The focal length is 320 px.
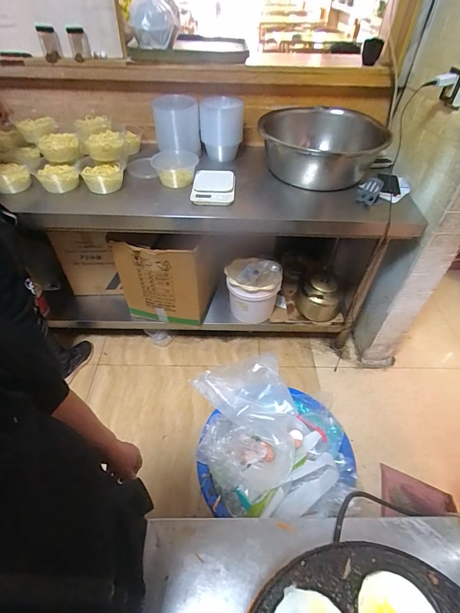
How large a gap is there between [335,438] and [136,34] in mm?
1527

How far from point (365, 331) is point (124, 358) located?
4.036 ft

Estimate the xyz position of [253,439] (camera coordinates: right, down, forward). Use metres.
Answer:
(0.067, 0.373, 0.907)

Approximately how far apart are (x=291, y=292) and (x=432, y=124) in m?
0.91

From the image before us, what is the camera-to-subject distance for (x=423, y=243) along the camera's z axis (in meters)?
1.15

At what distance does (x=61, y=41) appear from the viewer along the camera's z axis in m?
1.17

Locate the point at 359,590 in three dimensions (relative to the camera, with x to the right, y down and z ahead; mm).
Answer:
(145, 319, 363)

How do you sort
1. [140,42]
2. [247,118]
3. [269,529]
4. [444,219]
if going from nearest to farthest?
[269,529] → [444,219] → [140,42] → [247,118]

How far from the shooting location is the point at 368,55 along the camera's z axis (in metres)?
1.29

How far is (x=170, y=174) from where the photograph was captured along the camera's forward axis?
46.25 inches

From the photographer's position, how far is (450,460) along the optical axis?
1325mm

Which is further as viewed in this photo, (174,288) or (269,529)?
(174,288)

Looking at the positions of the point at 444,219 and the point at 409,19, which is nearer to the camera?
the point at 444,219

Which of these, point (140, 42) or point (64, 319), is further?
point (64, 319)

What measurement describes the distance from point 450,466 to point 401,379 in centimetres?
40.6

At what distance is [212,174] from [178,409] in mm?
993

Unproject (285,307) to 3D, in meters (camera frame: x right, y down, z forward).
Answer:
(0.286, 0.006, 1.675)

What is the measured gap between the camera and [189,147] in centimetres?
135.3

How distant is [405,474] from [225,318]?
3.214ft

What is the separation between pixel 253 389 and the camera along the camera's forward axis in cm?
96.3

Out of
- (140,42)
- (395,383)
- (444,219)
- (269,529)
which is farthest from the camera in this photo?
(395,383)

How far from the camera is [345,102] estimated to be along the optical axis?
4.530 feet

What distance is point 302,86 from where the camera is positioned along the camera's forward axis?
133.1 centimetres
